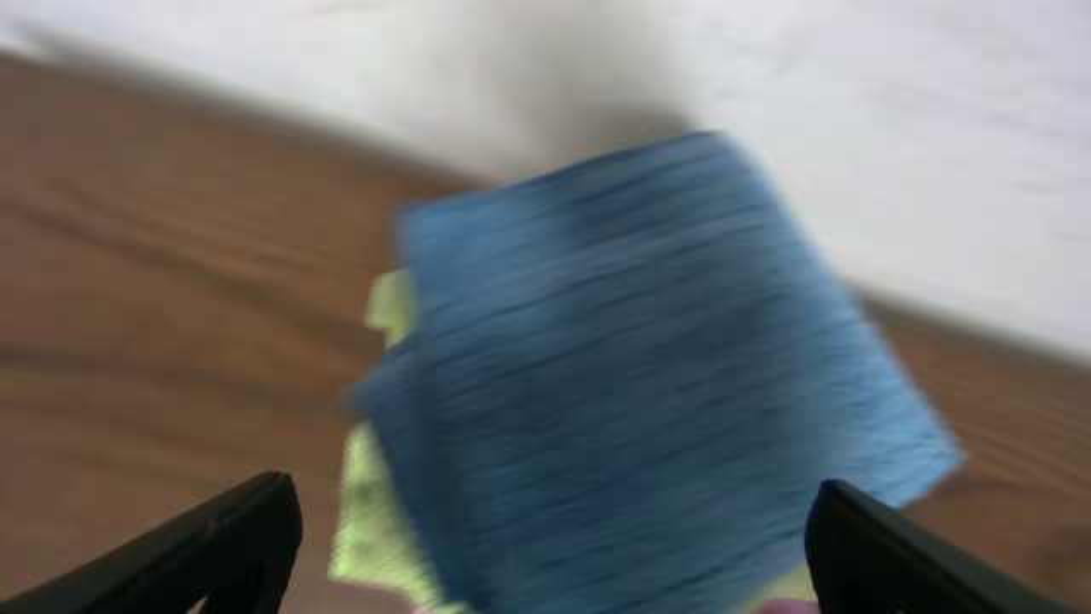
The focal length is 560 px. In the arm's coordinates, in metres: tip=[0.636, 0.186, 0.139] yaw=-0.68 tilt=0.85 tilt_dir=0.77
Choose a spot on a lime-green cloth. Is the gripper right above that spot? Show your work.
Lime-green cloth: at (377, 556)
Spot straight below the gripper: (518, 512)
Offset right in the image: about -0.043 m
Offset up in the image: about -0.014 m
Image right, in the arm's axes = (cos(yaw), sin(yaw)) = (cos(-0.68), sin(-0.68)) = (0.778, -0.629)
Image up, in the arm's axes = (-sin(yaw), cos(yaw)) = (0.629, 0.778)
Move = offset right * image right + offset up * image up = -0.043 * (0.778, -0.629) + (-0.014) * (0.629, 0.778) = (-0.042, 0.016) m
Target = tip + move = (0.636, 0.186) + (-0.042, 0.016) = (0.594, 0.202) m
Distance to move = sqrt((-0.042)^2 + 0.016^2) = 0.045 m
Lined up (within 0.02 m)? 0.045 >= 0.02, so no
